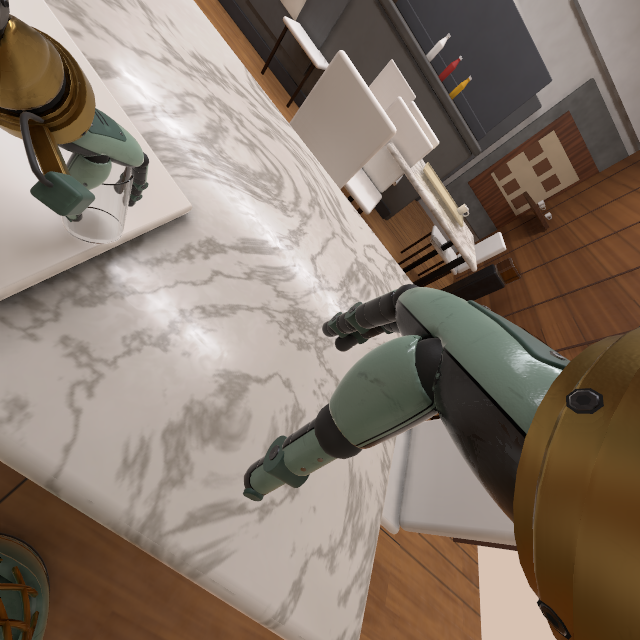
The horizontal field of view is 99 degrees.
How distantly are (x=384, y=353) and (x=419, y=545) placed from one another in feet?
6.75

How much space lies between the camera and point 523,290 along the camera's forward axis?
9.847 feet

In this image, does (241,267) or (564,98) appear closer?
(241,267)

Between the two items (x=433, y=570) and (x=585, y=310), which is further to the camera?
(x=585, y=310)

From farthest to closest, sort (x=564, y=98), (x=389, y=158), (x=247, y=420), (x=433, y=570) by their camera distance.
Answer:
(x=564, y=98)
(x=389, y=158)
(x=433, y=570)
(x=247, y=420)

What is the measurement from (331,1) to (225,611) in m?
4.04

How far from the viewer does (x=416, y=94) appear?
2534 mm

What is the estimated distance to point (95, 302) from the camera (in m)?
0.33

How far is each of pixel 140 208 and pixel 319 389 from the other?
1.347 ft

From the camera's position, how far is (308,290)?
24.25 inches

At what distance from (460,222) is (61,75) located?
245.8 cm

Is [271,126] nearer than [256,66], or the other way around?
[271,126]

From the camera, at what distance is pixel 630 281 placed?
2.21 metres

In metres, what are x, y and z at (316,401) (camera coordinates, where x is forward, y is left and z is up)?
(0.504, 0.007, -0.152)

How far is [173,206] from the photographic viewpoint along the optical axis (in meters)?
0.43

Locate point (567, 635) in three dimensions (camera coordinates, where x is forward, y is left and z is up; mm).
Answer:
(36, -33, -42)

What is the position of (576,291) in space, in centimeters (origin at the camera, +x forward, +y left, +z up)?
(249.9, -236.6, 26.3)

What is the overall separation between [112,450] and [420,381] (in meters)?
0.35

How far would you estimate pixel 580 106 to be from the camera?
345.7 cm

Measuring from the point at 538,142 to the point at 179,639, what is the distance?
567.7 cm

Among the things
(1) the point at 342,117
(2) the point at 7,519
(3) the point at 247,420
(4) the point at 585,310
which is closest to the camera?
(3) the point at 247,420

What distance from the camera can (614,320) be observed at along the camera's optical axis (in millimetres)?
2057

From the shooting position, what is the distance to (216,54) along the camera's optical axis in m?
0.76
